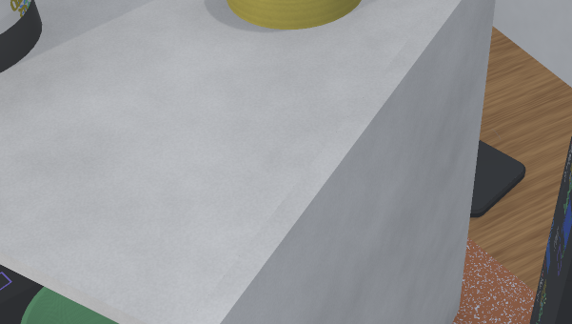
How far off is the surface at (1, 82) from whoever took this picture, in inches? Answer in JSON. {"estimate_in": 12.2}
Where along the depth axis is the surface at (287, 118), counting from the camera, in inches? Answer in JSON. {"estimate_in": 11.1}
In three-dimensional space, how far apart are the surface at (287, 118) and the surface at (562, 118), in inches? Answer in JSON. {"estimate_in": 18.0}
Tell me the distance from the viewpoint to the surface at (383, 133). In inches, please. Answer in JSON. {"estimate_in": 11.5}
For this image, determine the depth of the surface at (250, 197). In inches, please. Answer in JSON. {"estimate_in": 10.0}
